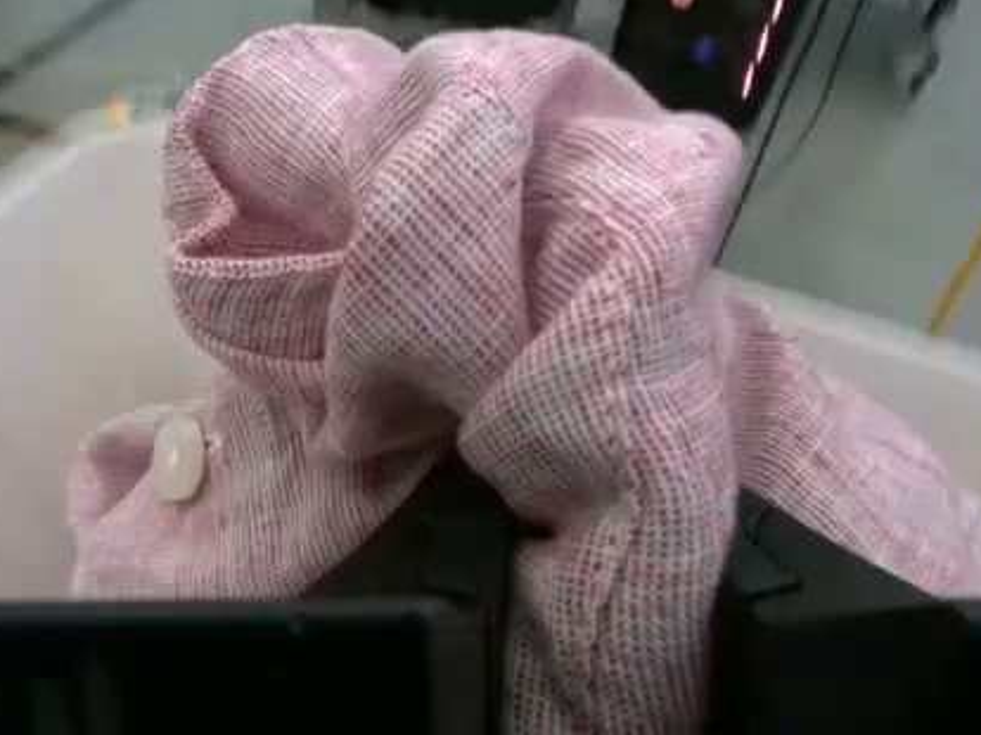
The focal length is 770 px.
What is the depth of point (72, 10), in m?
2.40
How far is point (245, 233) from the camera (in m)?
0.09
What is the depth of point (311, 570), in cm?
8.9
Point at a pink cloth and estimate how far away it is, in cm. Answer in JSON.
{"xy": [536, 439], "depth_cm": 7.1}
